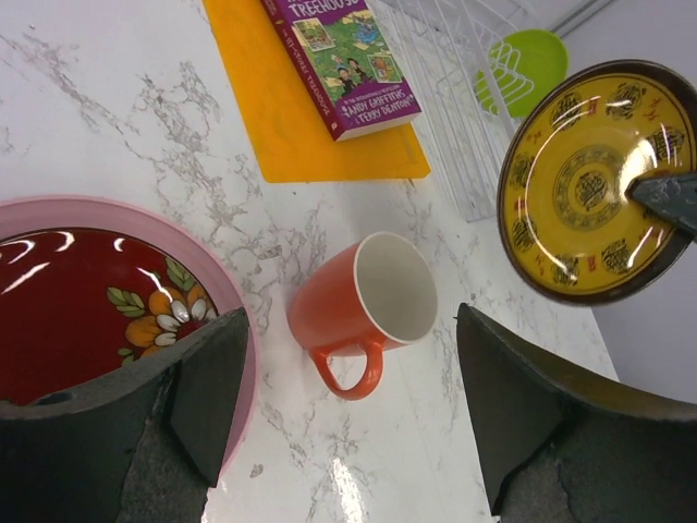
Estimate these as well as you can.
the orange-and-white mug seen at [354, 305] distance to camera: 0.28 meters
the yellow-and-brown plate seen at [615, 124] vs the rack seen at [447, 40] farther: the rack
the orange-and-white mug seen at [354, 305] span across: 0.12 meters
